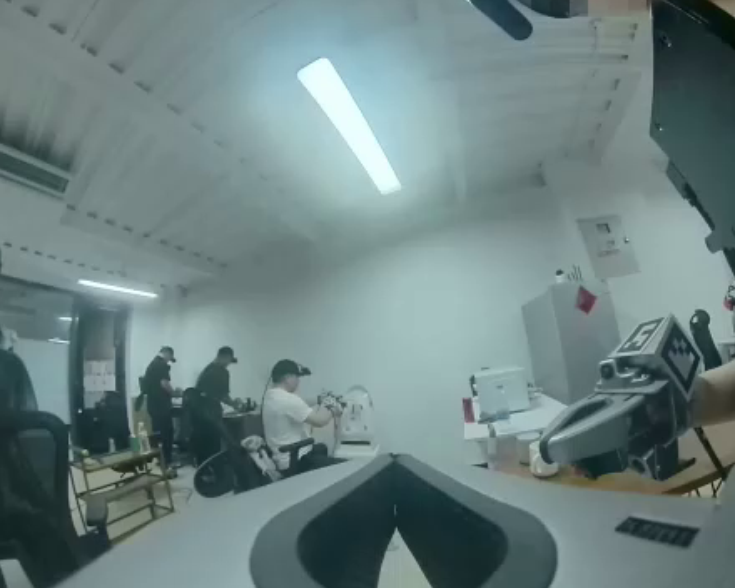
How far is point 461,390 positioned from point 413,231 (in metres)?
1.693

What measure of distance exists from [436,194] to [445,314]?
134.6cm

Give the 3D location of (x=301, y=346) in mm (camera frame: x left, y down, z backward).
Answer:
(774, 603, -2866)

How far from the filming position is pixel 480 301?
7.193ft

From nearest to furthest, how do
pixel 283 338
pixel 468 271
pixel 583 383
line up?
pixel 583 383
pixel 468 271
pixel 283 338

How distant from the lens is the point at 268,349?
305.4 cm

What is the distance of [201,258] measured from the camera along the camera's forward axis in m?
3.382

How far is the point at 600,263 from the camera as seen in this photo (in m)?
1.673

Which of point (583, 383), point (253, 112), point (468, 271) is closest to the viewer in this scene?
point (583, 383)

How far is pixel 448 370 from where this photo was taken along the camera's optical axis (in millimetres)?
2160

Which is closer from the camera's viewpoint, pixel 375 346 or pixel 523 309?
pixel 523 309

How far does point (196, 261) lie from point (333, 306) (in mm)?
2209

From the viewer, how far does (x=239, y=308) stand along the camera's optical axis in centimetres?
344.5

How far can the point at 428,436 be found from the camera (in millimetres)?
2082

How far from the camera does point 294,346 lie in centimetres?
290.4

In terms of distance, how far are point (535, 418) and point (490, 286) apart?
1400mm

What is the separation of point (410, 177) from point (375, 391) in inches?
85.36

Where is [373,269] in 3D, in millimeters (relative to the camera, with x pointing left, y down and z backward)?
(-60, -264, -2731)

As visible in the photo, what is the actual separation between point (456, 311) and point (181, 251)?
3.562 m

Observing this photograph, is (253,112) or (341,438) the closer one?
(253,112)

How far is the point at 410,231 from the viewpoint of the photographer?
2675 mm

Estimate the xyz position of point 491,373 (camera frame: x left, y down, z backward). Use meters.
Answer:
(-0.728, 0.460, -1.321)
